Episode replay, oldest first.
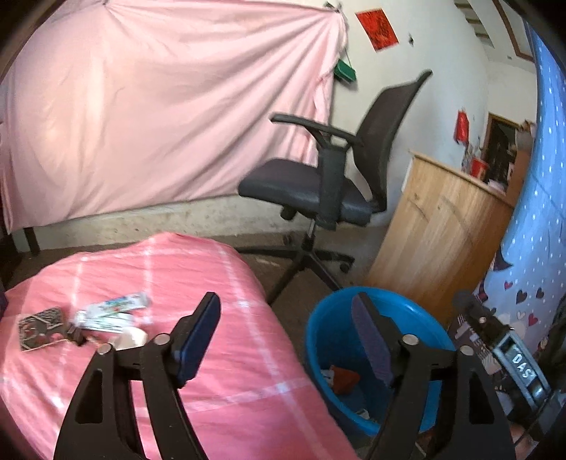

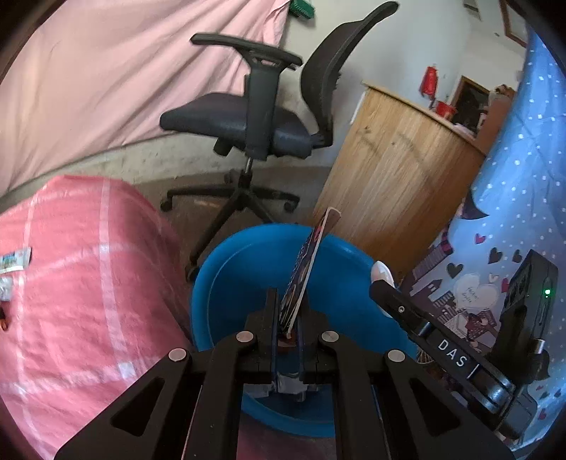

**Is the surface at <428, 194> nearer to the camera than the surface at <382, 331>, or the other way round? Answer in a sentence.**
In the comparison between the surface at <382, 331> and the surface at <428, 194>, the closer to the camera is the surface at <382, 331>.

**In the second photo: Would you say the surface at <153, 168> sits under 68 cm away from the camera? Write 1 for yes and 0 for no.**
0

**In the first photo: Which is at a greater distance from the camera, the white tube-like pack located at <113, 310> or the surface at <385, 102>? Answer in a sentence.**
Measured from the camera, the farther of the white tube-like pack located at <113, 310> and the surface at <385, 102> is the surface at <385, 102>.

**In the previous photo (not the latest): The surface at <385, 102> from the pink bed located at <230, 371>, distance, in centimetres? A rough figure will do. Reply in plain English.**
Straight-line distance, the surface at <385, 102> to the pink bed located at <230, 371>: 86 cm.

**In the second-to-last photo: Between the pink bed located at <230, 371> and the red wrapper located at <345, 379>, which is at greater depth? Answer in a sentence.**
Of the two, the pink bed located at <230, 371> and the red wrapper located at <345, 379>, the farther is the red wrapper.

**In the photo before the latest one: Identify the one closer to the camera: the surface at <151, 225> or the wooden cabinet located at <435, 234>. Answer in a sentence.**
Weighing the surface at <151, 225> against the wooden cabinet located at <435, 234> for camera distance, the nearer is the wooden cabinet located at <435, 234>.

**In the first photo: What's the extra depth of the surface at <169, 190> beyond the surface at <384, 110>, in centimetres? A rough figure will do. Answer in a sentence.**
The front-to-back separation from the surface at <384, 110> back to the surface at <169, 190> is 34 cm.

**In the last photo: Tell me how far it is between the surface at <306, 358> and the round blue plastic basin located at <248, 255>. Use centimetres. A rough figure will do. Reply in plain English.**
Straight-line distance, the surface at <306, 358> to the round blue plastic basin located at <248, 255>: 20 cm.

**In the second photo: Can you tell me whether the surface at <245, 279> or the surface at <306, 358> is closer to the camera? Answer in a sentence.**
Checking the surface at <245, 279> against the surface at <306, 358>, the one with less depth is the surface at <306, 358>.

